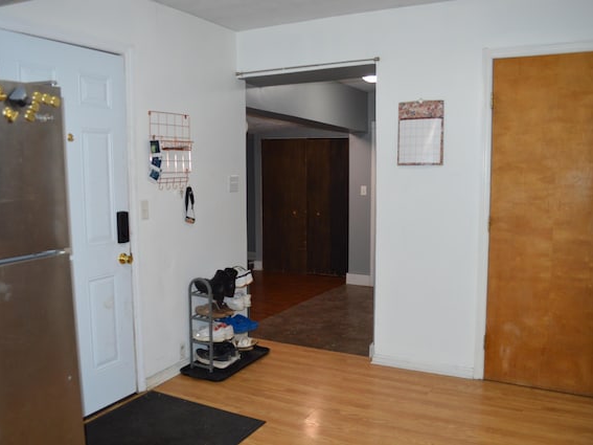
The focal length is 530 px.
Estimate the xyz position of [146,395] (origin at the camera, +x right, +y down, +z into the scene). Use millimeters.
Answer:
(-944, 1089, 3356)

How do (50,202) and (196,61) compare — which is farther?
(196,61)

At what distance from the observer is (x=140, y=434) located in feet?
9.39

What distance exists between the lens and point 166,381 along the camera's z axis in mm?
3565

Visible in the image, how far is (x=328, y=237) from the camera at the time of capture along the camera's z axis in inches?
300

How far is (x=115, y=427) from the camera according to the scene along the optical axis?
9.57ft

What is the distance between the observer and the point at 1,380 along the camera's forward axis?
1.71m

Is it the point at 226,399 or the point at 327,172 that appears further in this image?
the point at 327,172

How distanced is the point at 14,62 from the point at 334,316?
370 cm

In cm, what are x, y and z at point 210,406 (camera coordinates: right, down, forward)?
(-52, 111, 320)

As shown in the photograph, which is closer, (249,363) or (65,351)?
(65,351)

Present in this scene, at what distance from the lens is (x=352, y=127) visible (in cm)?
665

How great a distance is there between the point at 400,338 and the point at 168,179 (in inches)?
77.5

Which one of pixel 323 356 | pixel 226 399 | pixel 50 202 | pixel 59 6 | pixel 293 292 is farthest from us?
pixel 293 292

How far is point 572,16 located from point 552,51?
22 centimetres

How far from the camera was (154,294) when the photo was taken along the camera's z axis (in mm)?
3468

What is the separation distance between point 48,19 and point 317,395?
8.64ft

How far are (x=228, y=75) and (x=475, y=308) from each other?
2.49 meters

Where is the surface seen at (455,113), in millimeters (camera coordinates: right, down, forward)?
(1064, -728, 3552)

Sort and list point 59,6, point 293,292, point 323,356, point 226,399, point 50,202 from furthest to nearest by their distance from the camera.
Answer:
point 293,292 > point 323,356 > point 226,399 > point 59,6 > point 50,202

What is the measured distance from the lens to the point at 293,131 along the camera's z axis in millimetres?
7785

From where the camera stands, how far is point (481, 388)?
11.3 feet

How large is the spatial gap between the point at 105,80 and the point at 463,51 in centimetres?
227
